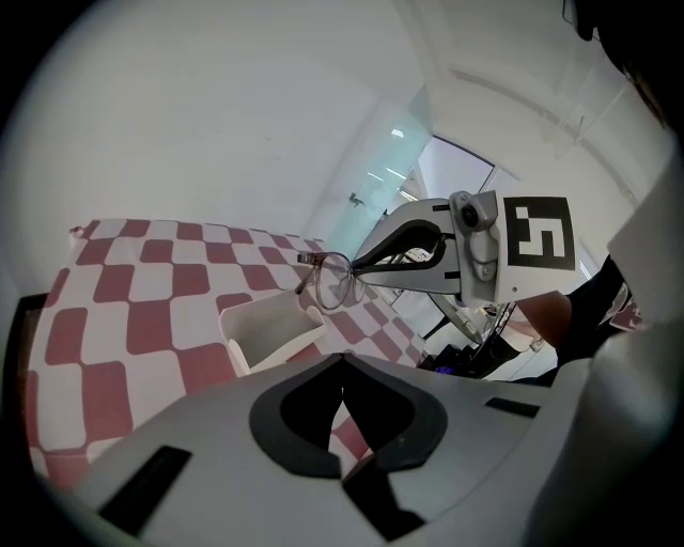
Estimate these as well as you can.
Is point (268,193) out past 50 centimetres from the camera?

yes

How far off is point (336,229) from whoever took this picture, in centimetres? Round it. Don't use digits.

one hundred sixty-four centimetres

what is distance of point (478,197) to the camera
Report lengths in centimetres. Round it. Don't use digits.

ten centimetres

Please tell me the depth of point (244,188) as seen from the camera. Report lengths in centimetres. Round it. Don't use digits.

eighty-five centimetres

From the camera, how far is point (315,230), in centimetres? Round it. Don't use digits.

one hundred fifty centimetres

